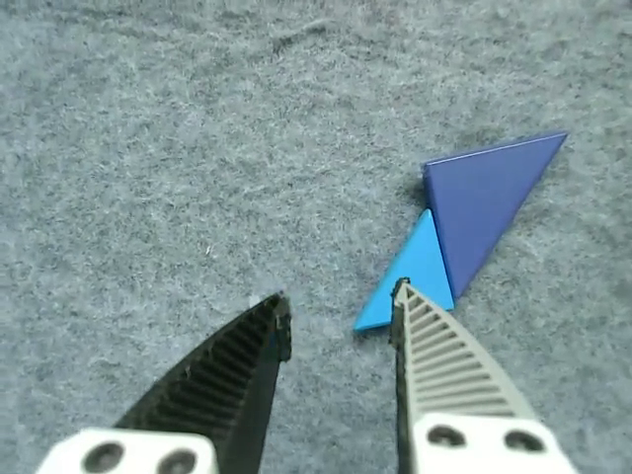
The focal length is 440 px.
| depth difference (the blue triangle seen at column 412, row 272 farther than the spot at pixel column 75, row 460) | 8 cm |
